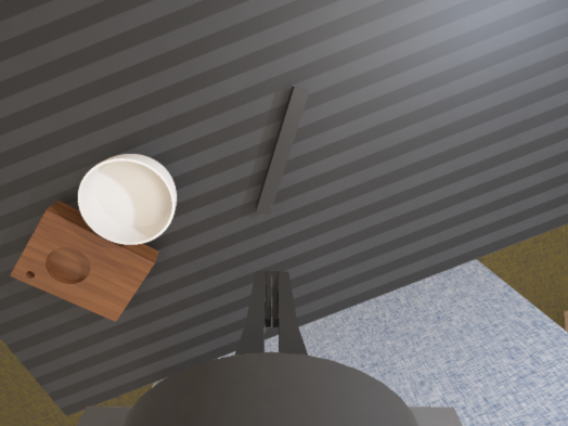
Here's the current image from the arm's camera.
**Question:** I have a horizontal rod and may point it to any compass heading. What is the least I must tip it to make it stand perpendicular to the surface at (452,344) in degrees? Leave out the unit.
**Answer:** 0

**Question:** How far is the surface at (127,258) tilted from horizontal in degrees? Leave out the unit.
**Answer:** 1

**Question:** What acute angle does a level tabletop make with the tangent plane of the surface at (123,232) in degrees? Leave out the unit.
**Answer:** 84

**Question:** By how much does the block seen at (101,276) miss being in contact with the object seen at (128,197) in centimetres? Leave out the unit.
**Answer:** 0.8

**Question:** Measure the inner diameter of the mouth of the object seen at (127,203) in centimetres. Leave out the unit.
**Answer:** 7.5

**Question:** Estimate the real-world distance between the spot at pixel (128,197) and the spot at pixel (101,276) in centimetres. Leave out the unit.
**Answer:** 8.1

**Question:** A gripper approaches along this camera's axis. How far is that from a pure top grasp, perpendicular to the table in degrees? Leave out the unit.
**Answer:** 24

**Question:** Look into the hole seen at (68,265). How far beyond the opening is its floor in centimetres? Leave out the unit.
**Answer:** 0.7

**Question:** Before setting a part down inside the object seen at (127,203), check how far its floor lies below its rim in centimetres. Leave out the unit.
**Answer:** 2.7

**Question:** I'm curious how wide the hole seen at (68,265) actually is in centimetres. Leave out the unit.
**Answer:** 3.9

